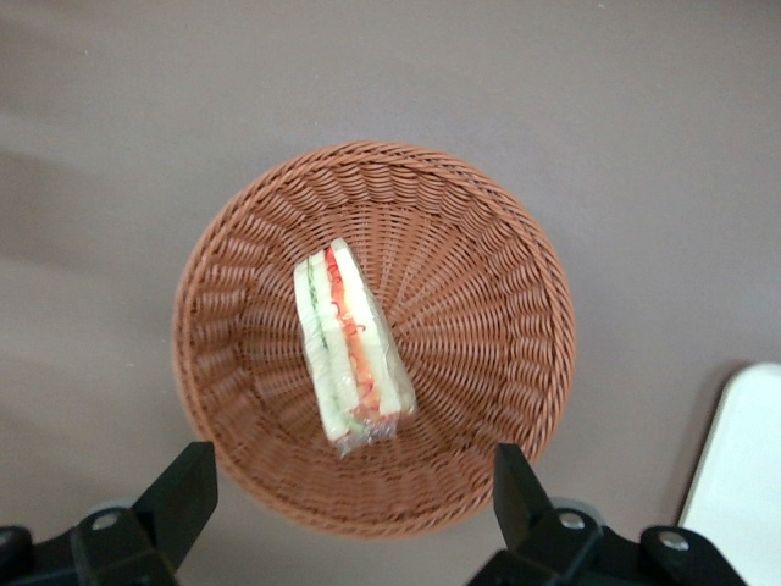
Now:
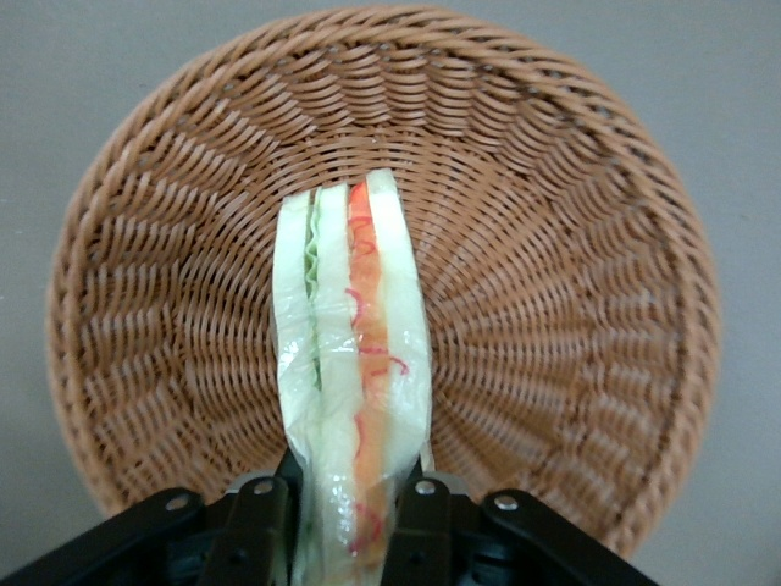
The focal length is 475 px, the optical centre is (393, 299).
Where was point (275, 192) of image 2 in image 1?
[288, 259]
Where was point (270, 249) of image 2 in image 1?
[292, 296]
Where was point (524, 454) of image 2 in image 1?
[482, 389]
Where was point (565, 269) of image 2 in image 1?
[477, 265]
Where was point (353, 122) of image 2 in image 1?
[327, 207]
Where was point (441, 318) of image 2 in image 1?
[406, 312]
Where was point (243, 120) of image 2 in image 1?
[263, 222]
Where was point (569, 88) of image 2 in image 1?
[442, 166]
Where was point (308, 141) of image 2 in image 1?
[302, 224]
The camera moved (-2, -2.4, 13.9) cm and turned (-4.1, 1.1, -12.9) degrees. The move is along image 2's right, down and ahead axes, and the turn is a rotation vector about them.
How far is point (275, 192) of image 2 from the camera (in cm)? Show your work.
In image 1: (288, 259)
Lens distortion: small
With the camera's turn undone = (288, 259) rotated by (4.1, -1.1, 12.9) degrees = (293, 201)
Disparity in x = 293 − 275 = 18 px
Pixels from centre = 293 − 393 = -100 px
Depth = (focal length × move right − pixels from centre × move ahead) ÷ disparity = (475 × (-2) − (-100) × 13.9) ÷ 18 = (-950 − (-1390)) ÷ 18 = 440 ÷ 18 = 24.4 cm
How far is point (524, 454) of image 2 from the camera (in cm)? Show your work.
In image 1: (482, 389)
Lens distortion: small
With the camera's turn undone = (482, 389) rotated by (4.1, -1.1, 12.9) degrees = (453, 370)
Disparity in y = 370 − 454 = -84 px
Pixels from centre = 370 − 299 = 71 px
Depth = (focal length × move down − pixels from centre × move ahead) ÷ disparity = (475 × (-2.4) − 71 × 13.9) ÷ (-84) = (-1140 − 986.9) ÷ (-84) = -2126.9 ÷ (-84) = 25.3 cm
